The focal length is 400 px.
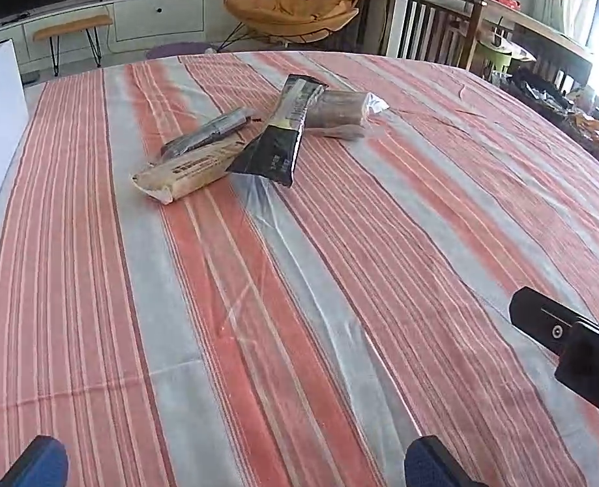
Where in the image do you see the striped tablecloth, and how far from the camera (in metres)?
[294, 332], 0.193 metres

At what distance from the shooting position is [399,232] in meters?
0.269

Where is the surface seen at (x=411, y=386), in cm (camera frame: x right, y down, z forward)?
(5.6, 6.6, 18.0)

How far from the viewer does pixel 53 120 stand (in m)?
0.357

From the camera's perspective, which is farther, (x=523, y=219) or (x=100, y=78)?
(x=100, y=78)

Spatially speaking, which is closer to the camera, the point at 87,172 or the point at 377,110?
the point at 87,172

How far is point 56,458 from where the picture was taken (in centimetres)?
8.2

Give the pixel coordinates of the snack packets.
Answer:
[255,137]

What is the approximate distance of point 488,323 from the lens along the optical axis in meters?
0.220

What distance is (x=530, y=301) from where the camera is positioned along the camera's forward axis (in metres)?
0.153

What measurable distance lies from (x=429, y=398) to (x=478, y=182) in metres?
0.248

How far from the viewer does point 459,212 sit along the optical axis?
0.992 ft

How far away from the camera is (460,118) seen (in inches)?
19.15

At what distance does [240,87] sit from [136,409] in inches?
15.14

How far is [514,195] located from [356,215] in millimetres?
191

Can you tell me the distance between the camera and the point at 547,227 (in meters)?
0.323

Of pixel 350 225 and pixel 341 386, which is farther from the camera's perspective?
pixel 350 225

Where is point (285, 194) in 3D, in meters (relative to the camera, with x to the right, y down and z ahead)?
(-0.009, -0.034, 0.282)

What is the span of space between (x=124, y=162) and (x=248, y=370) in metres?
0.208
